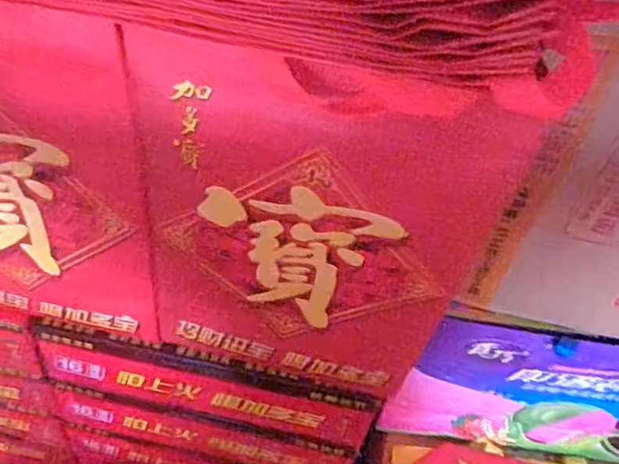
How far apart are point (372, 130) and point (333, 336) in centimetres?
26.7

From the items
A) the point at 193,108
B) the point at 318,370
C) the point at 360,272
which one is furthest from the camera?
the point at 318,370

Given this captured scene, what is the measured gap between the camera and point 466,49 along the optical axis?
33.3 cm

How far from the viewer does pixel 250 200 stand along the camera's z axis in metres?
0.460

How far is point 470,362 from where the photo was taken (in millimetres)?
719

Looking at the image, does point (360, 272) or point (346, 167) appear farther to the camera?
point (360, 272)

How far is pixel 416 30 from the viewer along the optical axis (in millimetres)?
328

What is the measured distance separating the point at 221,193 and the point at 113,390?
402mm

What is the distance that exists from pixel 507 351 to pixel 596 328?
0.099 meters

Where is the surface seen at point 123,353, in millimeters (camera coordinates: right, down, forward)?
(-219, 141, 680)

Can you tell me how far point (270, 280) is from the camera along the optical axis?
21.16 inches

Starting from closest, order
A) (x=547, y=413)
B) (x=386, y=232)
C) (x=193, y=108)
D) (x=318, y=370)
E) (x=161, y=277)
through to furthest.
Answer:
(x=193, y=108)
(x=386, y=232)
(x=161, y=277)
(x=318, y=370)
(x=547, y=413)

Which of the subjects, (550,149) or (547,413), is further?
(547,413)

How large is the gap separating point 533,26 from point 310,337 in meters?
0.383

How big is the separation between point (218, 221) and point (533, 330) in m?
0.396

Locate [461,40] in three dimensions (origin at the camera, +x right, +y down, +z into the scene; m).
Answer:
(0.087, -0.110, 0.330)

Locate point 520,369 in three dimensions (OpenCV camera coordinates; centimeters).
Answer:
(25.6, 16.6, 72.4)

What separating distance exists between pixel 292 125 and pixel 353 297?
199 mm

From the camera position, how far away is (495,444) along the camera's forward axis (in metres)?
0.866

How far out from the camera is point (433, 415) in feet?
2.773

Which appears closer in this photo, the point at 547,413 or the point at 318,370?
the point at 318,370

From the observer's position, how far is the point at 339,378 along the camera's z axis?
0.631m

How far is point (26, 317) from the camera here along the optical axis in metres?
0.654
